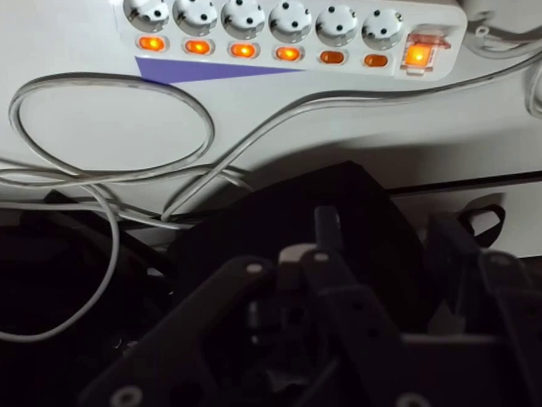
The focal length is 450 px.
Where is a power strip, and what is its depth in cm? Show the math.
Location: (192, 16)
Edges: (114, 10), (463, 39)
Apparent size = √((463 - 114)² + (39 - 10)²) = 350 px
Physical size ≈ 31.1 cm
Distance from the camera = focal length × physical size / apparent size = 450 × 31.1 / 350 = 40.0 cm
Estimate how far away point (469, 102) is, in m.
0.503
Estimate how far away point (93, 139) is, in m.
0.528
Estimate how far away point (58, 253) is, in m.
0.588
